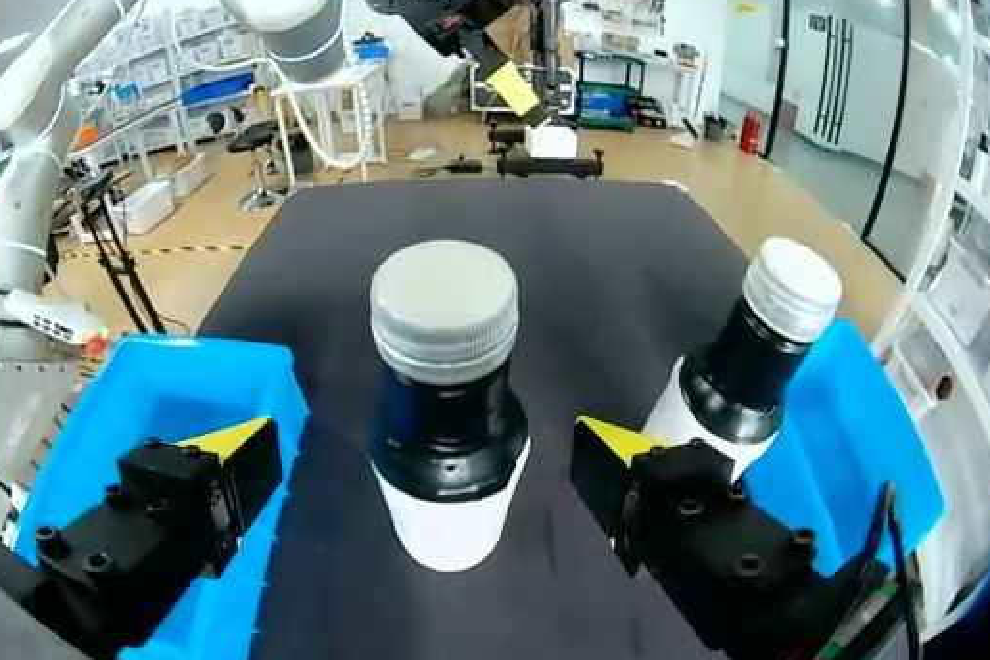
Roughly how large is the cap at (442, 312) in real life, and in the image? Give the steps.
Physical span ≈ 3.6 cm
Opposite edges: (373, 312), (517, 312)
Span in the image = 517 − 373 = 144 px
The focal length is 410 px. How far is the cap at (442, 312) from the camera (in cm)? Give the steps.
Distance from the camera = focal length × physical span ÷ span in the image = 410 × 3.6 ÷ 144 = 10.2 cm
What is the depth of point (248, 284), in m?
0.437
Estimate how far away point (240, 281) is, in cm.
44.2
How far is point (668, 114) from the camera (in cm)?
365.5
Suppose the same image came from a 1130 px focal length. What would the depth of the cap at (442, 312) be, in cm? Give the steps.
Distance from the camera = focal length × physical span ÷ span in the image = 1130 × 3.6 ÷ 144 = 28.2 cm
